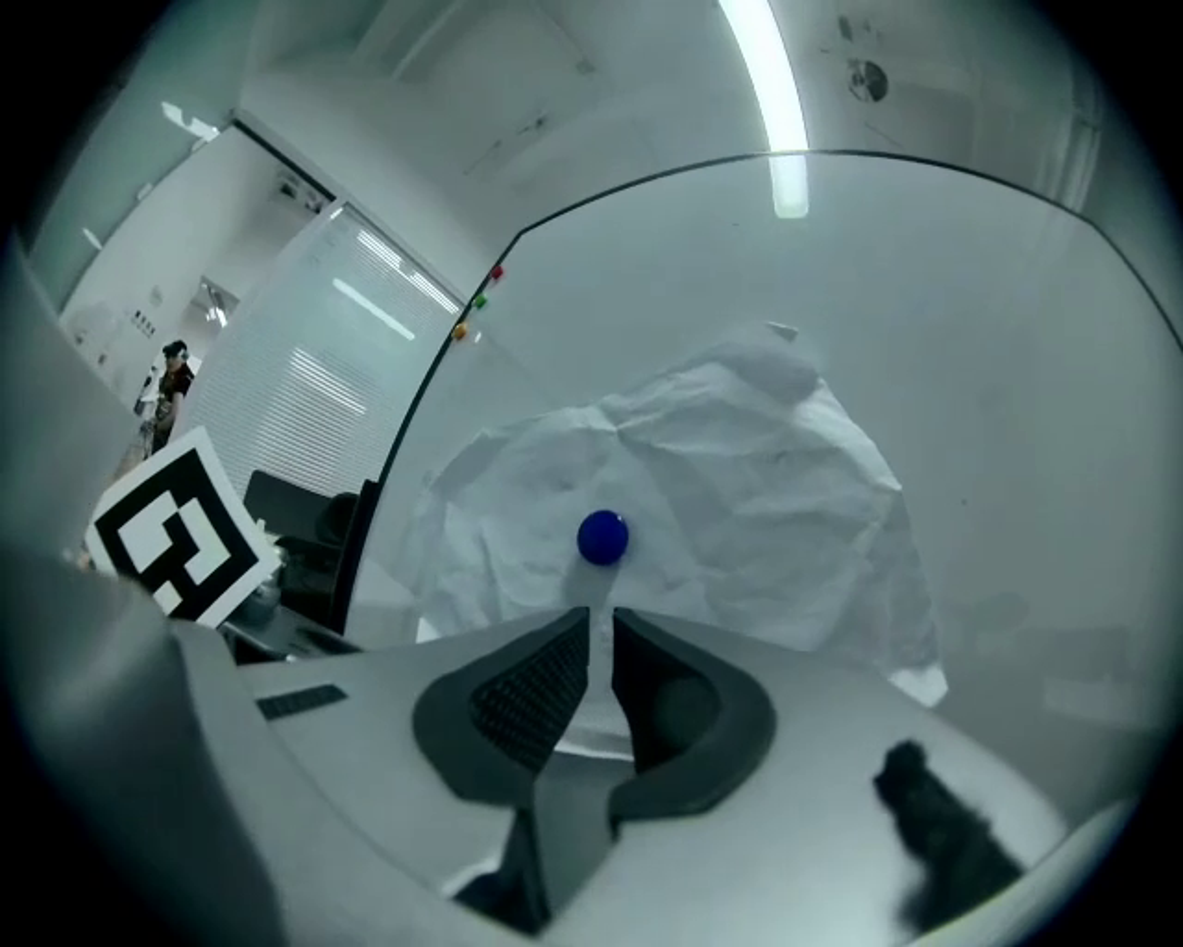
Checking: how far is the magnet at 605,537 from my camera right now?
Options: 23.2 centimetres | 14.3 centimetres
14.3 centimetres

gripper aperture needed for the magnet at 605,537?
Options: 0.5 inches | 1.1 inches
1.1 inches

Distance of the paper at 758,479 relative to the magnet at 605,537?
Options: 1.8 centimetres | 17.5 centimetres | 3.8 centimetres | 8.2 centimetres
8.2 centimetres

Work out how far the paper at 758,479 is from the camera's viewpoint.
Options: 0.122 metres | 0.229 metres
0.122 metres

